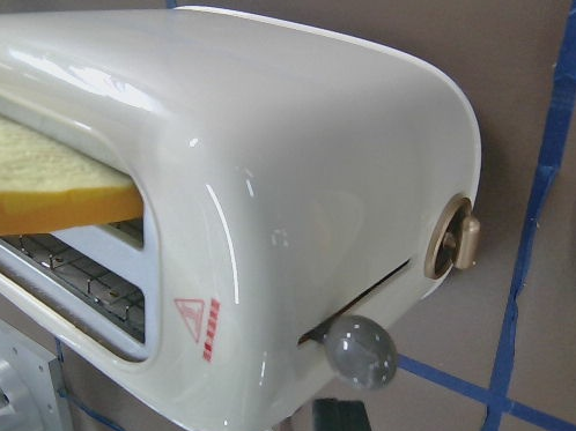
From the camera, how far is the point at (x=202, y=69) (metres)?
0.185 m
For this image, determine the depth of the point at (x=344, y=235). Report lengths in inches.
6.6 in
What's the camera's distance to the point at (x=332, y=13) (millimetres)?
288 mm
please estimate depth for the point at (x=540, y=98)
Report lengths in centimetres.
23.6 cm
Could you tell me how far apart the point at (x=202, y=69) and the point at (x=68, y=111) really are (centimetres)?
4.6 cm
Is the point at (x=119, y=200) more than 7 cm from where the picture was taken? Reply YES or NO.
YES
